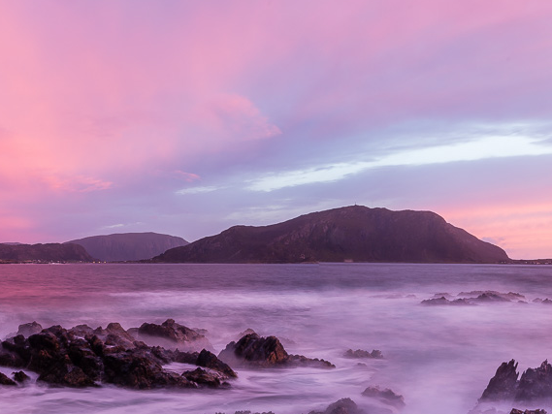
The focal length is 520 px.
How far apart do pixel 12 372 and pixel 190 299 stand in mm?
30946

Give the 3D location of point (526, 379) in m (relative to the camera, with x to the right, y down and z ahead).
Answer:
(5.61, 3.93, 12.41)

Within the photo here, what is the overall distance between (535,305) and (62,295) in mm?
37436

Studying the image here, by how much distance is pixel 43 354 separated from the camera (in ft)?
48.3

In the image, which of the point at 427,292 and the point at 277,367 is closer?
the point at 277,367

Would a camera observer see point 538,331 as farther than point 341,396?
Yes

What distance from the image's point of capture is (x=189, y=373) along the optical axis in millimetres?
14432

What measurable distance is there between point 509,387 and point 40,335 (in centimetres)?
1297

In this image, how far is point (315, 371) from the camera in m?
16.9

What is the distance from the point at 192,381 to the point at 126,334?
695cm

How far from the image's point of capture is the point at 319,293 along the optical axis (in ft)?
181

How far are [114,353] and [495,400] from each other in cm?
999

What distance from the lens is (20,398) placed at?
12634 mm

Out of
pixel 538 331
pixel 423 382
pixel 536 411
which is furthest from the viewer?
pixel 538 331

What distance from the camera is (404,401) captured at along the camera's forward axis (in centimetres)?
1318

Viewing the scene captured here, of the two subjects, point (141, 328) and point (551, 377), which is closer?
point (551, 377)

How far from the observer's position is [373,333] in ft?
88.9

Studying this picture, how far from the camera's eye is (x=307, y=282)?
75767mm

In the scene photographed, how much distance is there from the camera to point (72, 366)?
1422 centimetres

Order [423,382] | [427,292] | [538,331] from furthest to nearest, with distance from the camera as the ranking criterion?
[427,292] > [538,331] > [423,382]

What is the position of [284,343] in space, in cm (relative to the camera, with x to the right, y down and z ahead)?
(29, 587, 2248)

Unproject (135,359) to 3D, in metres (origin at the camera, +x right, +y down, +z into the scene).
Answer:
(-3.95, 4.26, 14.30)

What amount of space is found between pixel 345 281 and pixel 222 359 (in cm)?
6265
